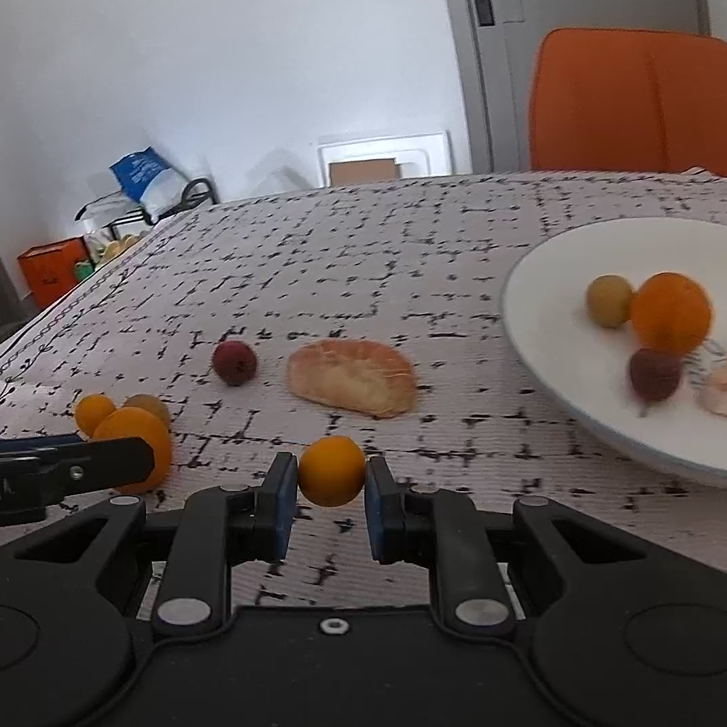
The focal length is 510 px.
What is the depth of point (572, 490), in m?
0.173
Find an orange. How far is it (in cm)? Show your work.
Position in the image: (333, 465)
Edges: (331, 436), (331, 507)
Size in the image = 507 - 436 = 71 px
Physical size: about 2.0 cm
Depth = focal length * physical size / size in the image = 510 * 2.0 / 71 = 14.4 cm
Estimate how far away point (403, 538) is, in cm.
9.4
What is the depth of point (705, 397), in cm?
17.8
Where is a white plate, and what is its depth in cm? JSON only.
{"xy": [559, 360], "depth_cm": 21.5}
